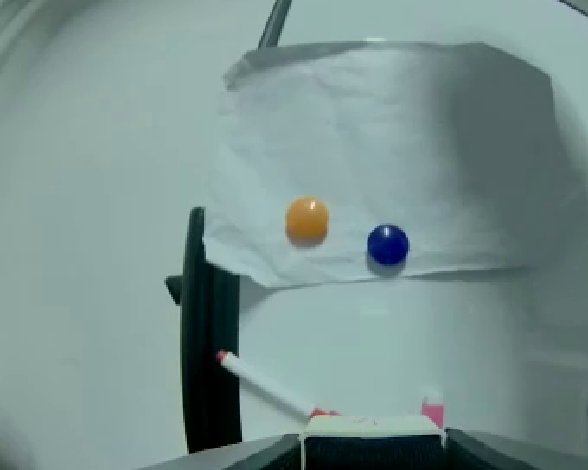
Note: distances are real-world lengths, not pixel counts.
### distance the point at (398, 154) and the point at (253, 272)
5.4in

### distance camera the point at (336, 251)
7.1in

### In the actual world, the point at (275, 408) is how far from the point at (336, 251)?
4.6in

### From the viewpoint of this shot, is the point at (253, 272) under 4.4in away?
No

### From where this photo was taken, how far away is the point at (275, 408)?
6.1in

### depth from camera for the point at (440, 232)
6.7in

